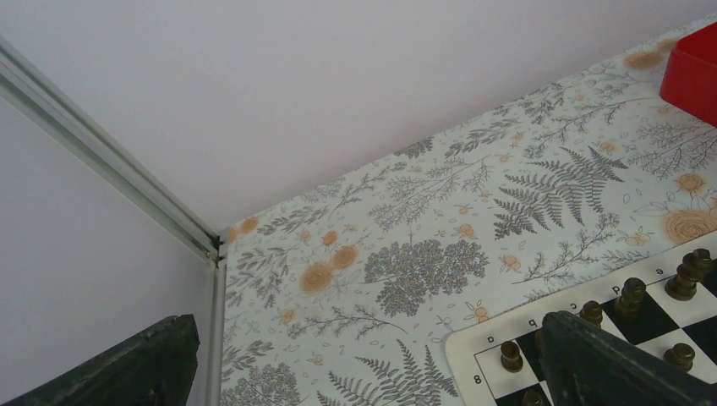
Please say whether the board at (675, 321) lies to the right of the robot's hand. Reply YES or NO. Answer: YES
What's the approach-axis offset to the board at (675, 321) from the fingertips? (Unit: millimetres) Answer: About 142 mm
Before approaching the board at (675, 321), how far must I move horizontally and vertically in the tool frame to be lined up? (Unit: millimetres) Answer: 236 mm right, 127 mm down
